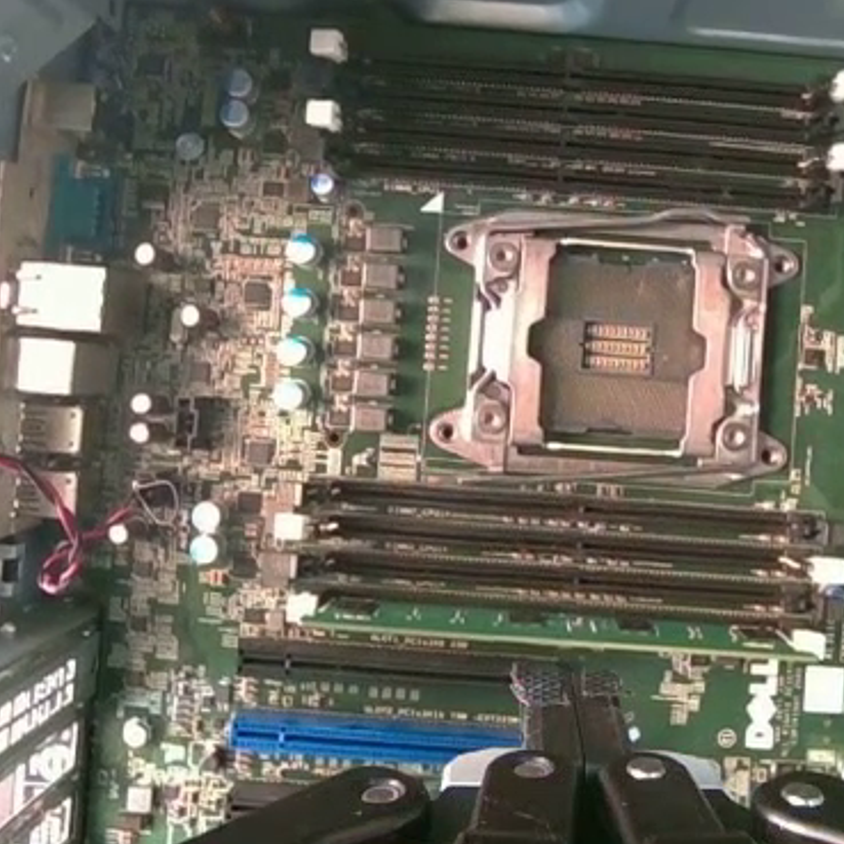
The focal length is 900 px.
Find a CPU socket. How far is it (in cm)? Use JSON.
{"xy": [618, 325], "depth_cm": 26.3}
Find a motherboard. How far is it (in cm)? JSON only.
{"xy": [543, 348], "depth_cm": 26.2}
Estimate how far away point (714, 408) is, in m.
0.26
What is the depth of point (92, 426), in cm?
25.4
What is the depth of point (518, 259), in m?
0.26
